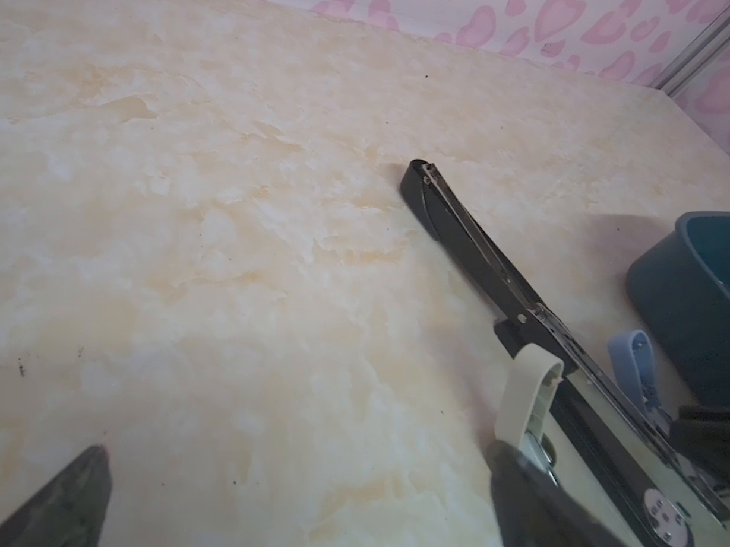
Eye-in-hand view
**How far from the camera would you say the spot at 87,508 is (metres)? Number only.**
0.079

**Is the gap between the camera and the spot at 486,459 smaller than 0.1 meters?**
Nope.

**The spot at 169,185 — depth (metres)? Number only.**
0.264

